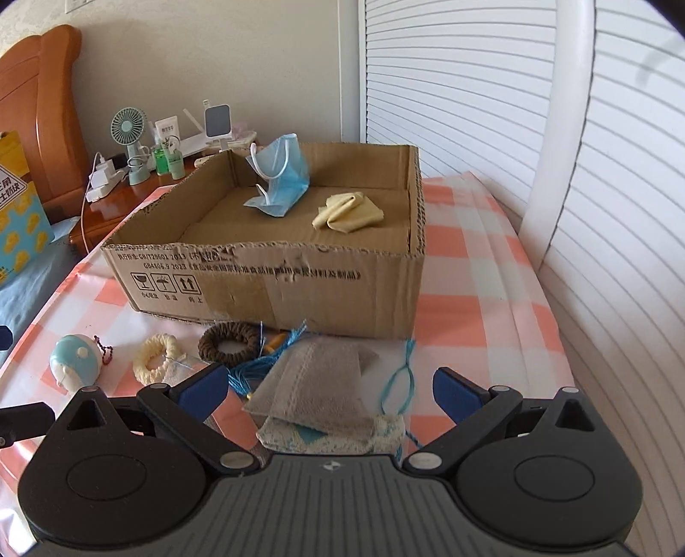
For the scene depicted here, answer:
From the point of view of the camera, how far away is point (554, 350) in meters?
0.200

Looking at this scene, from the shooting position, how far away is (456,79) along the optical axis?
41.0 cm

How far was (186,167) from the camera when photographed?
70.2 centimetres

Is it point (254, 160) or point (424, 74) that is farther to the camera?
point (424, 74)

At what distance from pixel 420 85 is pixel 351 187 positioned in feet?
1.141

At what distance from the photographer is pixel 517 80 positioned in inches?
11.35

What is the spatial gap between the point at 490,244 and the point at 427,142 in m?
0.365

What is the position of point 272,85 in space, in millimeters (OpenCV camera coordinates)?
(-175, -627, 802)

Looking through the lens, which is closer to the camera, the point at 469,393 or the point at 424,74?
the point at 469,393

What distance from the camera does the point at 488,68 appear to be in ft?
1.081

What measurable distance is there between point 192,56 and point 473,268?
3.075 feet

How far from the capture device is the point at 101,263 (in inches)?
12.68

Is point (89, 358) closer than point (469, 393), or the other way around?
point (469, 393)

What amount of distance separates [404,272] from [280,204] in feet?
0.665

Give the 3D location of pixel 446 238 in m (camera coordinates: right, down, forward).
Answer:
(0.121, -0.058, 0.314)

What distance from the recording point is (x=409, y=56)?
52.1 cm

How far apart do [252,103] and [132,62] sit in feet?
1.374

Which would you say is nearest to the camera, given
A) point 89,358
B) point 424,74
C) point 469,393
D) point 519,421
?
point 519,421

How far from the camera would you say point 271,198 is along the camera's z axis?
0.338 m

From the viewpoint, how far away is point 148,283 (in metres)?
0.224

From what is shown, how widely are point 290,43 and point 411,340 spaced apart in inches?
36.77

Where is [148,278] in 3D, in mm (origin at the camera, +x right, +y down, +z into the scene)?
(-142, -12, 220)

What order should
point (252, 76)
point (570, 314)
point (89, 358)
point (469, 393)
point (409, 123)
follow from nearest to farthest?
1. point (469, 393)
2. point (89, 358)
3. point (570, 314)
4. point (409, 123)
5. point (252, 76)
